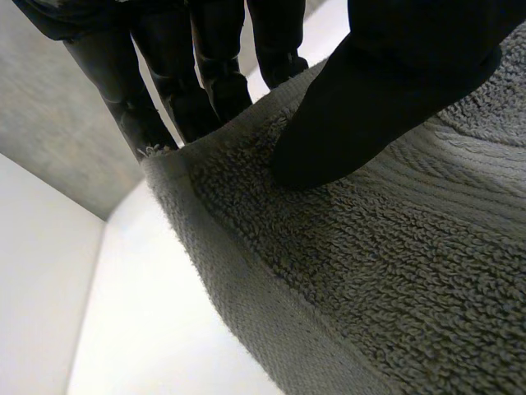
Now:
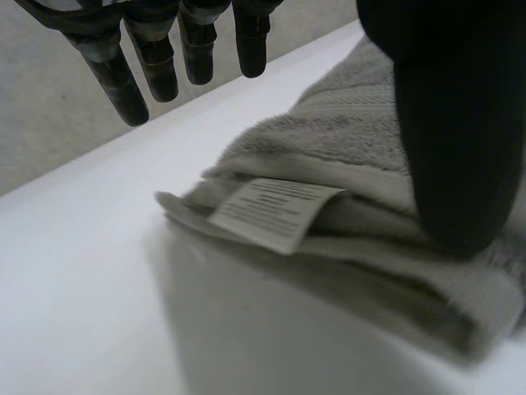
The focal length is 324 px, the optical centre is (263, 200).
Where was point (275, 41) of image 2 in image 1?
out of view
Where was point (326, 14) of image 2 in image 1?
out of view
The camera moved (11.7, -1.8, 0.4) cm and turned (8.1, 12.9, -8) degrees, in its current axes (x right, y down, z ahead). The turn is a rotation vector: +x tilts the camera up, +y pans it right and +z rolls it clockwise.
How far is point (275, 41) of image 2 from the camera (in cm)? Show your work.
In image 1: out of view, so can't triangulate
Estimated depth ≈ 68.8 cm
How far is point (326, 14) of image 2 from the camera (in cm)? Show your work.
In image 1: out of view, so can't triangulate
Estimated depth ≈ 72.0 cm
